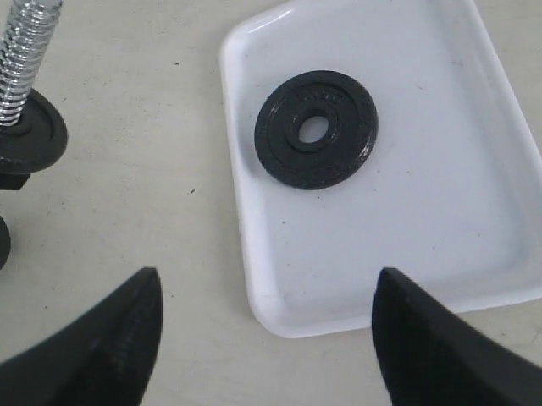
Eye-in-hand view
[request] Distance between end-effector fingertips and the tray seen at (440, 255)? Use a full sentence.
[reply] The tray seen at (440, 255) lies roughly 177 millimeters from the fingertips.
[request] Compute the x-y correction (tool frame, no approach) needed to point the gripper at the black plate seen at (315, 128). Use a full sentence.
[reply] Lining the jaws up with the black plate seen at (315, 128) requires a translation of 38 millimeters to the right and 2 millimeters up.
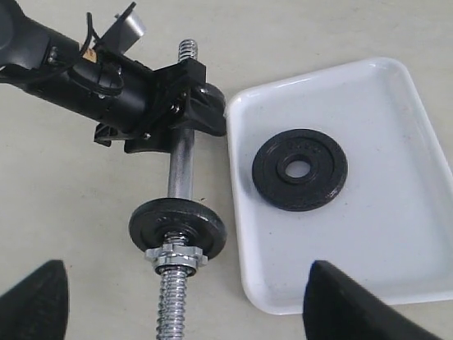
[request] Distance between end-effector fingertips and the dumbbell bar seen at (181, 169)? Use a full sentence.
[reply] The dumbbell bar seen at (181, 169) lies roughly 224 millimeters from the fingertips.
